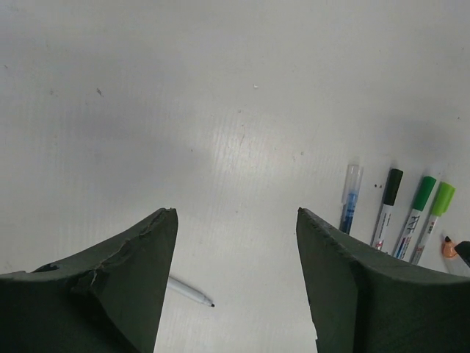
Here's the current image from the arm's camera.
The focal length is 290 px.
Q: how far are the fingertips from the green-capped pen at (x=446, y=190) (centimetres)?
The gap is 32.1 centimetres.
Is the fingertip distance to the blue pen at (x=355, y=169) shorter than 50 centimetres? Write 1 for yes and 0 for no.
1
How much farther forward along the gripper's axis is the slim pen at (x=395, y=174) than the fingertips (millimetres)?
130 millimetres from the fingertips.
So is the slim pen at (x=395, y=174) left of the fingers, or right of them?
Hmm, right.
